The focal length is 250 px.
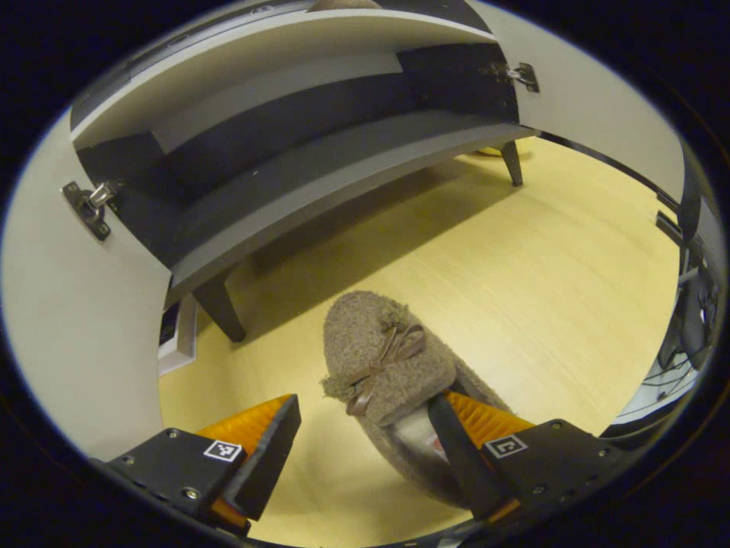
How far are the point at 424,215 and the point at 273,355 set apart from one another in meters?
0.252

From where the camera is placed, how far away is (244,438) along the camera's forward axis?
0.075 m

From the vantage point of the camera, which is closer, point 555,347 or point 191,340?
point 555,347

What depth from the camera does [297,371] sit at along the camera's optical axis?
197 mm

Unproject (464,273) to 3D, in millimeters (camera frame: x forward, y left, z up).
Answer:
(223, -98, 1)

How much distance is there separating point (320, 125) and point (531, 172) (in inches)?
14.09

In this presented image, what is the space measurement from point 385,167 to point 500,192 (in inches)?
8.61

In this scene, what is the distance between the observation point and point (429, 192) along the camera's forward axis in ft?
1.058

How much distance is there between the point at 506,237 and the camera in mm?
239

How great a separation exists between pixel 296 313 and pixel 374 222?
16.1cm

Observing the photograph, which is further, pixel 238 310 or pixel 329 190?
pixel 238 310

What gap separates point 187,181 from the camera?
26.5 cm

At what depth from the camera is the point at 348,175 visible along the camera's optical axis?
0.568 feet

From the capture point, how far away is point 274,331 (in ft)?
0.763

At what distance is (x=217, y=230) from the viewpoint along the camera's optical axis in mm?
177

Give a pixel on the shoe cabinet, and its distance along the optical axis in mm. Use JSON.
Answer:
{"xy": [324, 174], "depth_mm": 187}

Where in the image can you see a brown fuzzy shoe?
(369, 351)

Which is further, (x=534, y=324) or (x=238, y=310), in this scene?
(x=238, y=310)

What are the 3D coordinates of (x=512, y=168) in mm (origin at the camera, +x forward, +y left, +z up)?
(264, -208, 167)
